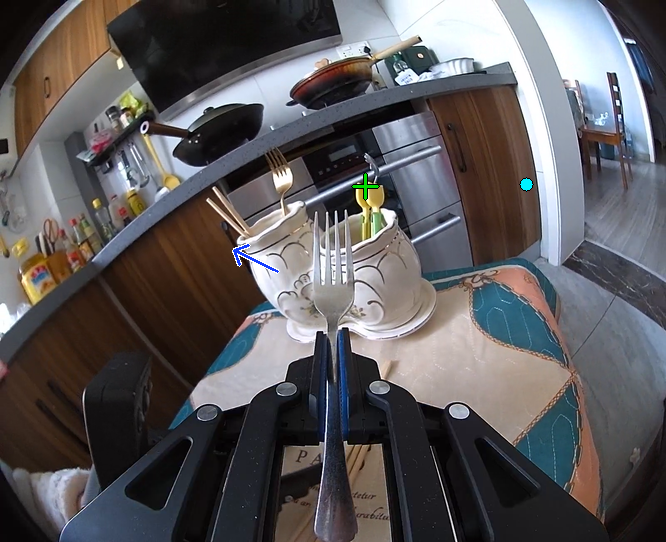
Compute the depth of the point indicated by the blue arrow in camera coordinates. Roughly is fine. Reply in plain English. It's 601 mm away.
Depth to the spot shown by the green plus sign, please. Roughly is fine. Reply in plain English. It's roughly 239 mm from the lens.
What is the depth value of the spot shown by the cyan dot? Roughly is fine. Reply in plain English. The camera is 721 mm from the spot shown by the cyan dot.
